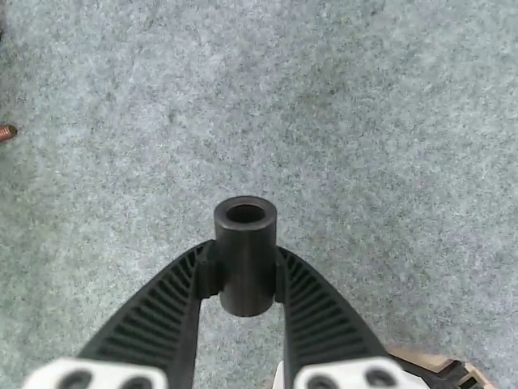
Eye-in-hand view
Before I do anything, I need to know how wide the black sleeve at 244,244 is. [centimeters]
1.9 cm
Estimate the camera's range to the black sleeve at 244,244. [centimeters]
11.4 cm
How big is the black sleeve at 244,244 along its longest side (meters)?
0.042 m
